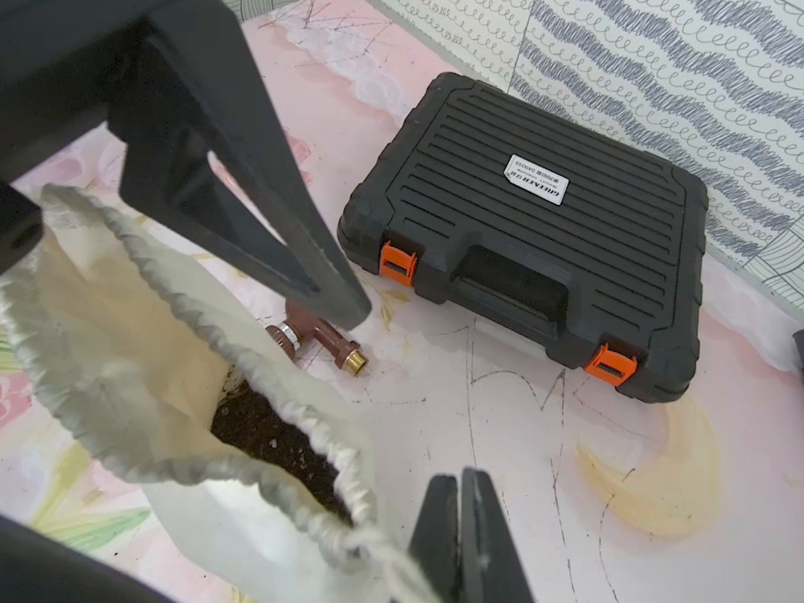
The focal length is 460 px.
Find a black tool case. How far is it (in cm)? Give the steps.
Location: (523, 218)
Edges: (382, 153), (700, 303)
Size in pixels = √((700 − 382)² + (303 − 153)²) = 352 px
Actual size ≈ 35.5 cm
Distance = focal length × actual size / size in pixels = 460 × 35.5 / 352 = 46.4 cm
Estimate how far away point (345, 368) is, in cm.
42.8
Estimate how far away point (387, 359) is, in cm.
45.5
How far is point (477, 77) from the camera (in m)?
0.750
